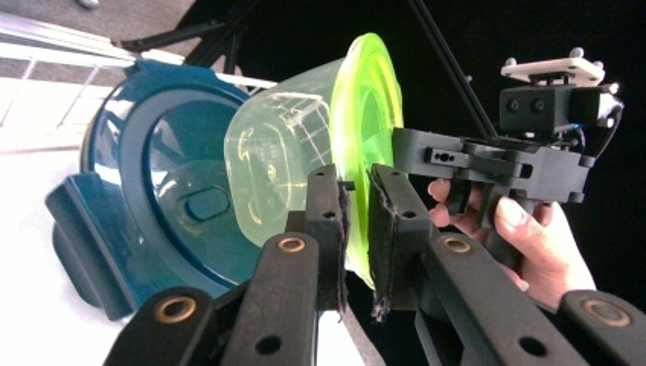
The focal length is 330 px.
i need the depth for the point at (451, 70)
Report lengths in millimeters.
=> Roughly 1038 mm from the viewpoint.
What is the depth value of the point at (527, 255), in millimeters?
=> That's 212 mm.
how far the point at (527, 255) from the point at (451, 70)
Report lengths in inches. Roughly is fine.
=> Roughly 38 in.
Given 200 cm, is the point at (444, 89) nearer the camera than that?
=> yep
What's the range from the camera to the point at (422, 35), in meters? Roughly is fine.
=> That's 1.06 m.
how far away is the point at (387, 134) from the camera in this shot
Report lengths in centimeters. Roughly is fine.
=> Close to 18 cm.
